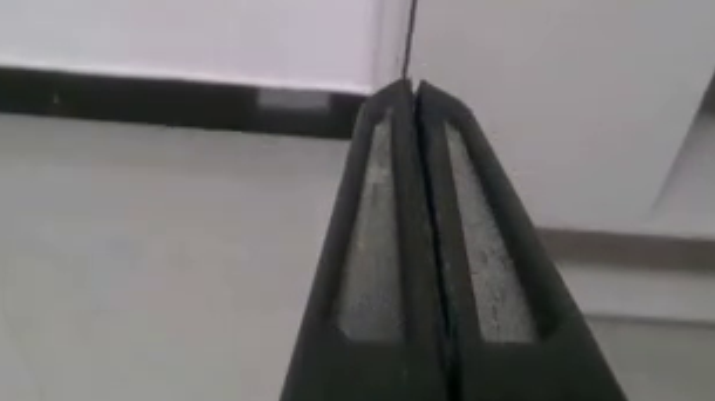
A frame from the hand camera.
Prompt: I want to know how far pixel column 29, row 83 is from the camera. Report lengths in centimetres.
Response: 80.9 cm.

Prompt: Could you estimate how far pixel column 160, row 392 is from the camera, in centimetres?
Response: Close to 65.8 cm.

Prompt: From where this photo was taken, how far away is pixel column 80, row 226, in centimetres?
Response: The camera is 75.8 cm from pixel column 80, row 226.

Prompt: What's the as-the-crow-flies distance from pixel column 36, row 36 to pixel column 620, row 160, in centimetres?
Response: My estimate is 58.5 cm.

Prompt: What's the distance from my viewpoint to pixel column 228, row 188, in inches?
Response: Estimated at 31.5 in.

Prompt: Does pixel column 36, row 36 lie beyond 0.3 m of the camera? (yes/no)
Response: Yes

